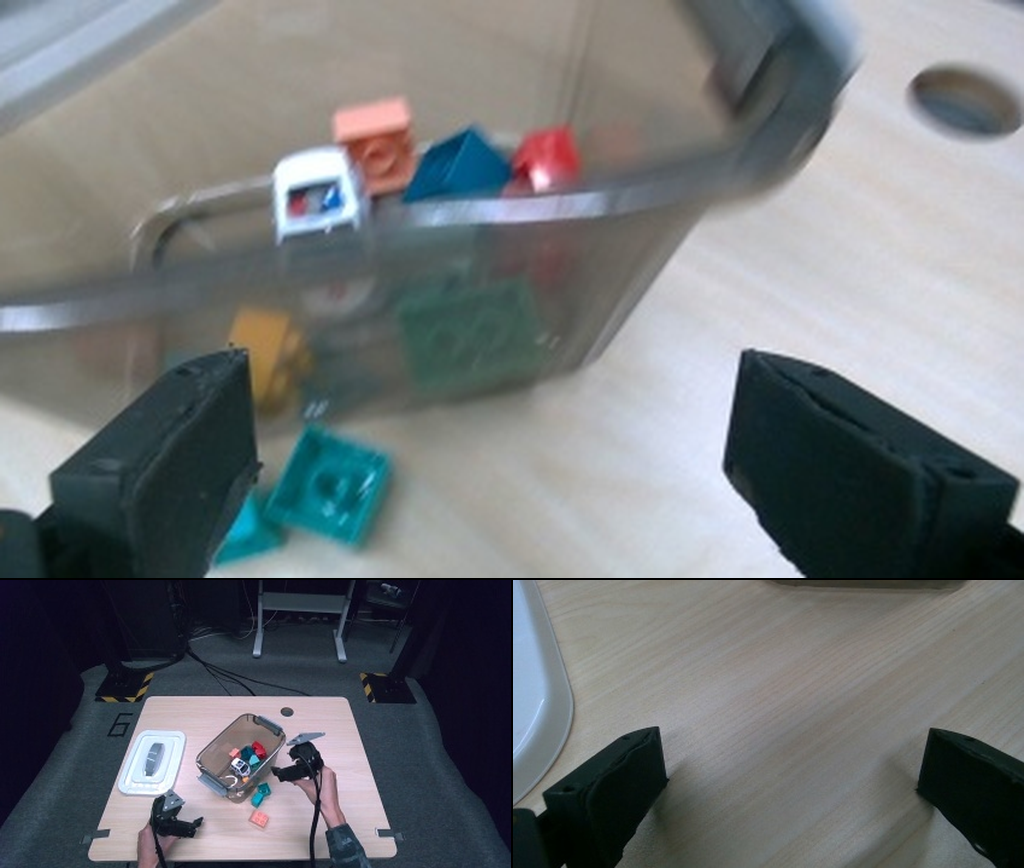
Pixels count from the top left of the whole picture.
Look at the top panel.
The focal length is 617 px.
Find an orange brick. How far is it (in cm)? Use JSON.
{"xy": [377, 134], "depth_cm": 25.8}
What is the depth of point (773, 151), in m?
0.119
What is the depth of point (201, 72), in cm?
33.2
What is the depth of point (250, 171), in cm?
29.6
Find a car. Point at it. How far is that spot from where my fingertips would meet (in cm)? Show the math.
Where the fingertips would meet: at (485, 375), depth ~ 11.2 cm
Car: at (317, 196), depth ~ 22.9 cm
Forward = object depth - fingertip depth = 22.9 - 11.2 = 11.7 cm
Right of the fingertips ~ -5.3 cm
Down from the fingertips ~ -5.9 cm
Distance = sqrt(forward**2 + right**2 + down**2) = sqrt(11.7**2 + (-5.3)**2 + (-5.9)**2) = 14.1 cm
